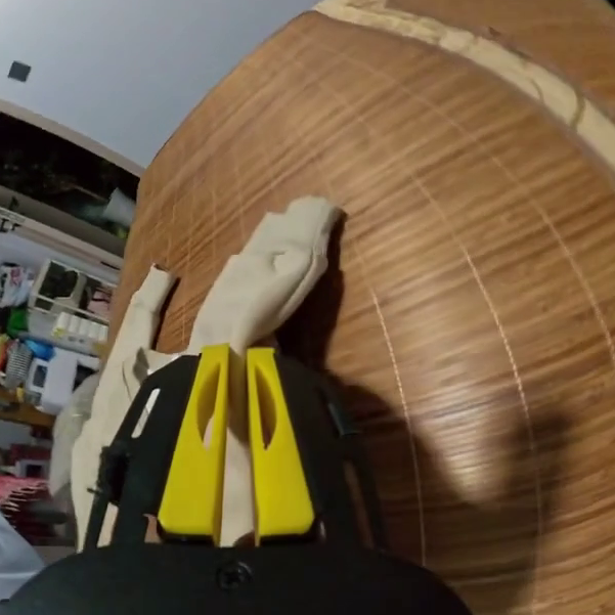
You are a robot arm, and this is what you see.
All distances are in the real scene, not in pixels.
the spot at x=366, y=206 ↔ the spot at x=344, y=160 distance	3.1 inches
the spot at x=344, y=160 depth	11.6 inches
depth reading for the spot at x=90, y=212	100.8 inches
